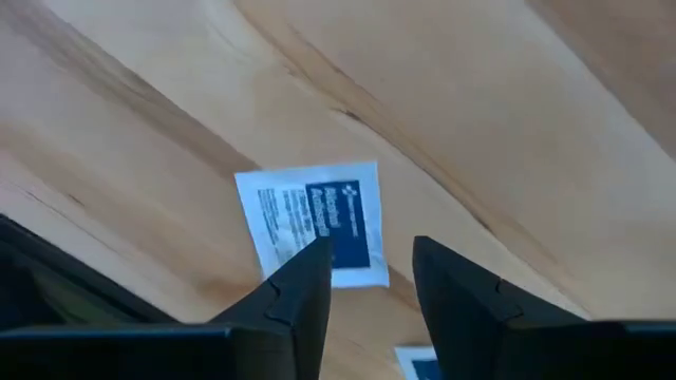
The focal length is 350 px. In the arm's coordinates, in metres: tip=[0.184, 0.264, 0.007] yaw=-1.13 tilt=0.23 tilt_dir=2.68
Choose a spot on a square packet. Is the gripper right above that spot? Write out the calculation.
Square packet: at (313, 221)
Going straight down, the gripper lands at: (379, 217)
Error right in the picture ≈ -0.024 m
Error up in the picture ≈ -0.004 m
Picture right, in the arm's axes = (cos(yaw), sin(yaw)) = (cos(-1.13), sin(-1.13)) = (0.427, -0.904)
Picture up, in the arm's axes = (-sin(yaw), cos(yaw)) = (0.904, 0.427)
Move = error right * picture right + error up * picture up = -0.024 * (0.427, -0.904) + (-0.004) * (0.904, 0.427) = (-0.014, 0.020) m
Target = tip + move = (0.184, 0.264) + (-0.014, 0.020) = (0.170, 0.284) m
Length of the move = sqrt((-0.014)^2 + 0.020^2) = 0.024 m
Lined up (within 0.02 m)? 0.024 >= 0.02, so no
